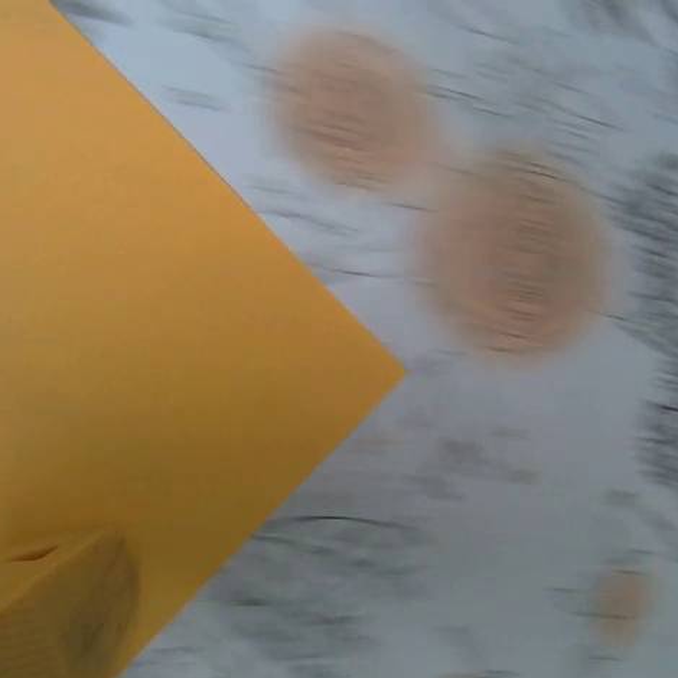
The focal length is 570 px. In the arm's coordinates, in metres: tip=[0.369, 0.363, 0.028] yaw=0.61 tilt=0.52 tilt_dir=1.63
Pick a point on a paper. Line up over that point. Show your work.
Paper: at (116, 289)
Where the gripper would land: (386, 523)
Gap right in the picture: about -0.045 m
Gap up in the picture: about 0.044 m
Picture right, in the arm's axes = (cos(yaw), sin(yaw)) = (cos(0.61), sin(0.61)) = (0.820, 0.573)
Picture up, in the arm's axes = (-sin(yaw), cos(yaw)) = (-0.573, 0.820)
Move = gap right * picture right + gap up * picture up = -0.045 * (0.820, 0.573) + 0.044 * (-0.573, 0.820) = (-0.062, 0.010) m
Goal = tip + move = (0.369, 0.363) + (-0.062, 0.010) = (0.307, 0.373) m
Length of the move = sqrt((-0.062)^2 + 0.010^2) = 0.063 m
Lined up already (within 0.02 m)? 0.063 >= 0.02, so no
